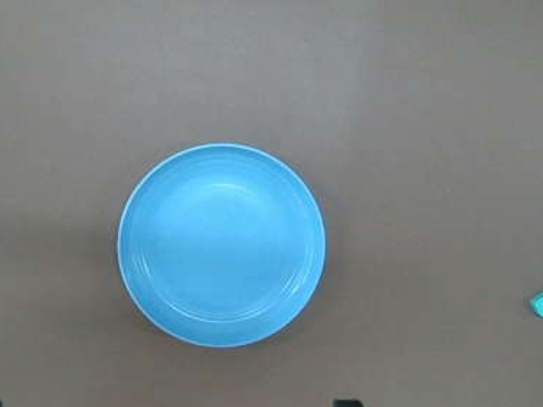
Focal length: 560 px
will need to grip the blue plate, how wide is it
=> Roughly 198 millimetres.
